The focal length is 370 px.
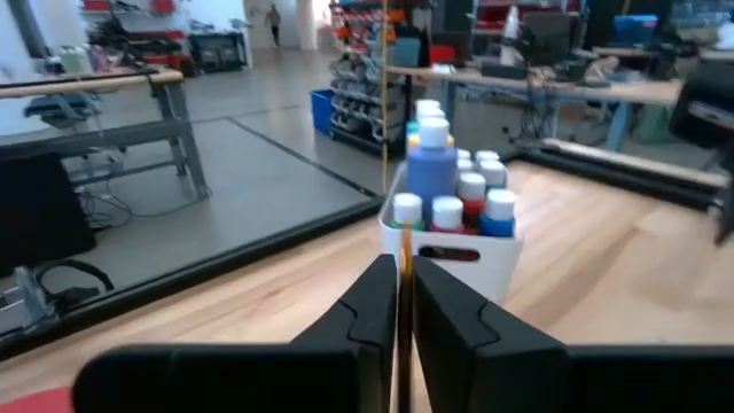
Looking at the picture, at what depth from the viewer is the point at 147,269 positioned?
1.863 meters

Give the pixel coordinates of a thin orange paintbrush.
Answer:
[403,301]

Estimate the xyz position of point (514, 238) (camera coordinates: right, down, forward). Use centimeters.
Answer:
(14.0, 2.7, 36.0)

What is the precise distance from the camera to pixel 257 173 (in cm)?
301.9

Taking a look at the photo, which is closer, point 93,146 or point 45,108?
point 93,146

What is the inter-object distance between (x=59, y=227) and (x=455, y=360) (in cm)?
246.6

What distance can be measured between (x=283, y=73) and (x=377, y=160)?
353.1cm

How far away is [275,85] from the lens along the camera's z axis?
5.629 metres

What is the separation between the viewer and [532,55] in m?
2.552

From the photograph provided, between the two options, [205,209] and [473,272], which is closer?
[473,272]

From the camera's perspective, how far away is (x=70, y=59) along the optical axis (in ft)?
6.902

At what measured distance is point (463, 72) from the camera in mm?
2348

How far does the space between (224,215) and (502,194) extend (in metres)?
2.289

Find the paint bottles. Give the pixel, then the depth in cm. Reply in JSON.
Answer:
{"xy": [442, 172], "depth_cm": 35.3}

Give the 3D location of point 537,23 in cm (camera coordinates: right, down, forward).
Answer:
(126.0, -140.4, 277.5)

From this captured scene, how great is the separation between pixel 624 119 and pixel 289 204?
2.013 metres

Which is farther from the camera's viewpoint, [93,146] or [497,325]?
[93,146]

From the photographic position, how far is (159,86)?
227.8cm

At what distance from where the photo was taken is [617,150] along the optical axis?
203.4 centimetres
